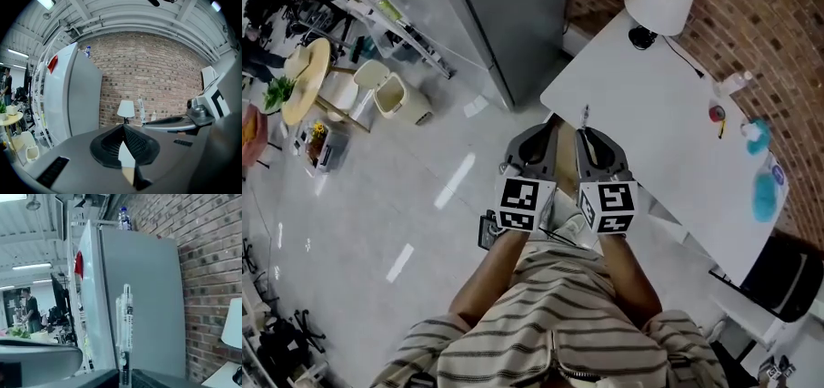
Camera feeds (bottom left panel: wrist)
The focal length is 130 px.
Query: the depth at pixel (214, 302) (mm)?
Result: 611 millimetres.
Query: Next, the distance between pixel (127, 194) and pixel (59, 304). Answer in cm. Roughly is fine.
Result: 194 centimetres.
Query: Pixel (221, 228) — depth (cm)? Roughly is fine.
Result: 54 centimetres.
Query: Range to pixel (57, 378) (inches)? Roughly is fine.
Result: 4 inches.
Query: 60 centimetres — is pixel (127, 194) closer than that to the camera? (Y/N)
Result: N.
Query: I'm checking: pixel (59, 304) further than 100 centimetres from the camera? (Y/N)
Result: Y.
